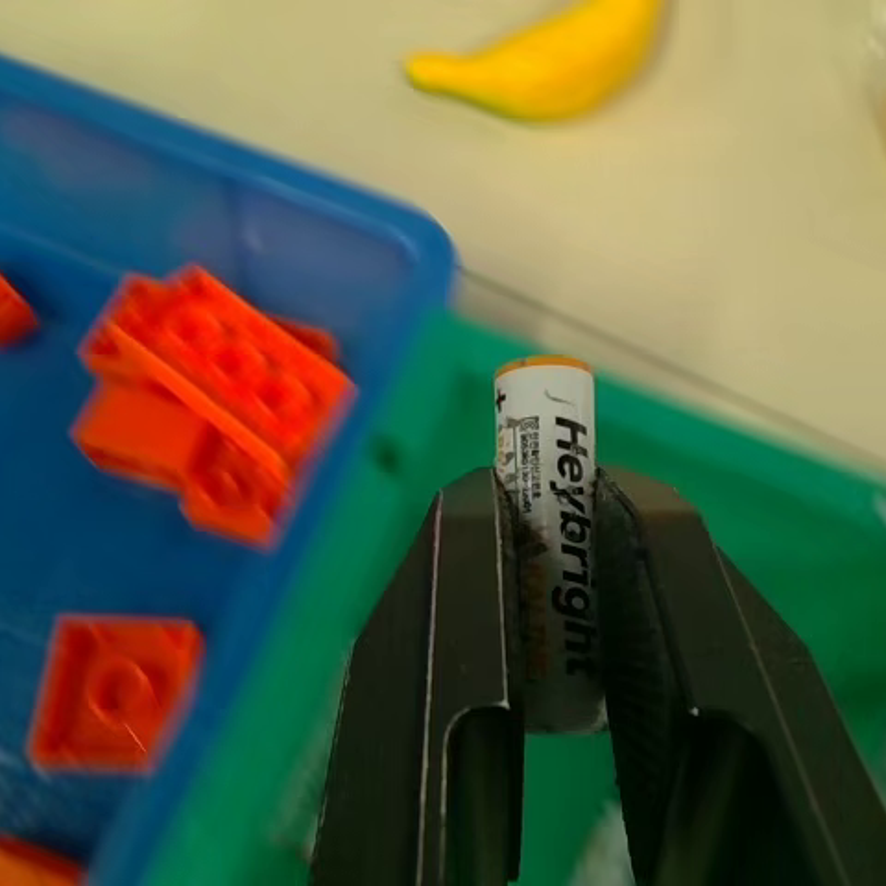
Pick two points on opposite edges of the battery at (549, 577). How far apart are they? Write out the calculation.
True span ~ 4.5 cm
Endpoints: (542, 356), (554, 731)
Span in pixels = sqrt((554 - 542)**2 + (731 - 356)**2) = 375 px
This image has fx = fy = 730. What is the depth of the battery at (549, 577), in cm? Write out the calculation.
Distance = focal length * true span / span in pixels = 730 * 4.5 / 375 = 8.8 cm
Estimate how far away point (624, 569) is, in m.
0.07
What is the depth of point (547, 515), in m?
0.09
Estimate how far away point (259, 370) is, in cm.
18.9
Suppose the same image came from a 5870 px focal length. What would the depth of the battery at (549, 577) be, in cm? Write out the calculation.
Distance = focal length * true span / span in pixels = 5870 * 4.5 / 375 = 70.4 cm
